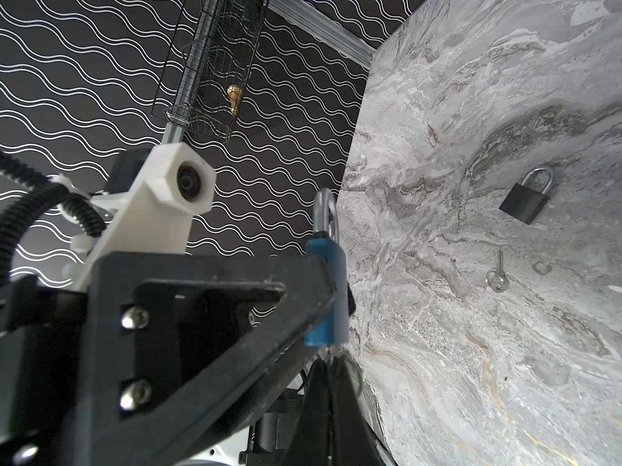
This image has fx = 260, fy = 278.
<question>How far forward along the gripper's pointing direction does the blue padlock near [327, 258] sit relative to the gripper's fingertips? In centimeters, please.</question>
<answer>Looks like 1.8 centimetres.</answer>
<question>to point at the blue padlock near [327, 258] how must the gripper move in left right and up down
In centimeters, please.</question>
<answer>Correction is 0.0 centimetres right and 3.5 centimetres up.</answer>
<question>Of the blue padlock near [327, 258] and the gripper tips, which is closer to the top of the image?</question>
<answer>The blue padlock near [327, 258] is closer to the top edge than the gripper tips.</answer>
